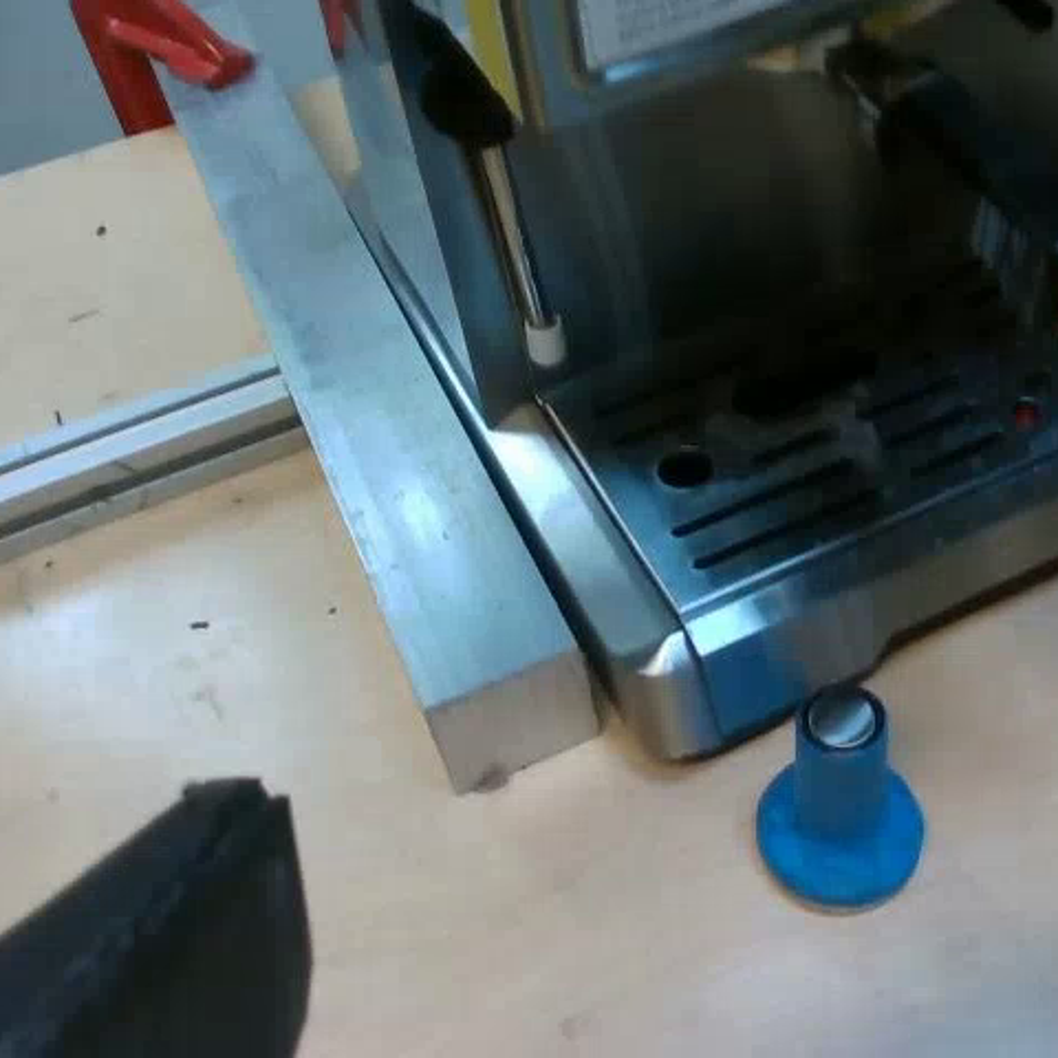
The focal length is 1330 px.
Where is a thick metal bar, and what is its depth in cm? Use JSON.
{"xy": [378, 441], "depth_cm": 47.5}
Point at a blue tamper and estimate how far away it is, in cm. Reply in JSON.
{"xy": [840, 805], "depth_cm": 37.4}
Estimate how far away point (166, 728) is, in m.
0.467
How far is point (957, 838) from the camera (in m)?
0.411
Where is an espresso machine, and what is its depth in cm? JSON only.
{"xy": [840, 287], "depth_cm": 49.6}
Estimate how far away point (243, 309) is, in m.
0.615
